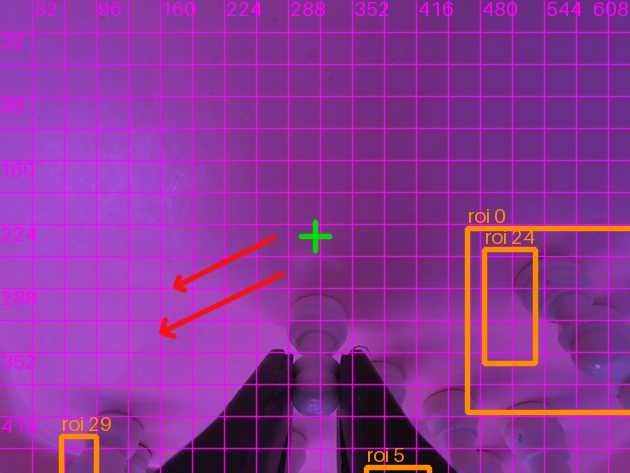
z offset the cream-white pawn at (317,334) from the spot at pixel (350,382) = 2.2 cm.
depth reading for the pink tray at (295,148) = 7.8 cm.
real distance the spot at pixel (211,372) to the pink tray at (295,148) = 7.5 cm.
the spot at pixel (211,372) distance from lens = 11.6 cm.
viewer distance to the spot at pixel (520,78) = 7.1 cm.
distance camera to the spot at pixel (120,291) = 9.8 cm.
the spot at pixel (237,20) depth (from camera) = 6.6 cm.
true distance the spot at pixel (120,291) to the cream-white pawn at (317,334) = 5.2 cm.
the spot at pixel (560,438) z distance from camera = 11.8 cm.
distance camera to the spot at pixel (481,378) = 11.8 cm.
